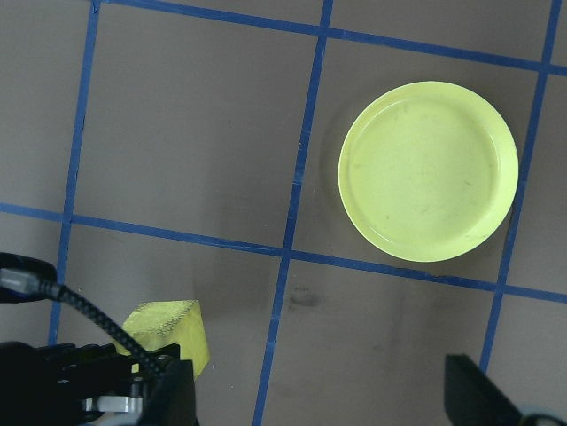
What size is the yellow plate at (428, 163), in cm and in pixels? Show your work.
Physical size ≈ 18.4 cm
Edges: (428, 82), (428, 261)
Size in the image = 261 - 82 = 179 px
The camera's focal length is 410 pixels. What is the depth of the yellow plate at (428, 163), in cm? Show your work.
Distance from the camera = focal length · physical size / size in the image = 410 · 18.4 / 179 = 42.1 cm
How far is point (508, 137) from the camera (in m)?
0.42
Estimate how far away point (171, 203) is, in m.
0.44
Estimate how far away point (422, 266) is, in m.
0.44
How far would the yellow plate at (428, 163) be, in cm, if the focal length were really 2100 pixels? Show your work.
Distance from the camera = focal length · physical size / size in the image = 2100 · 18.4 / 179 = 215.9 cm
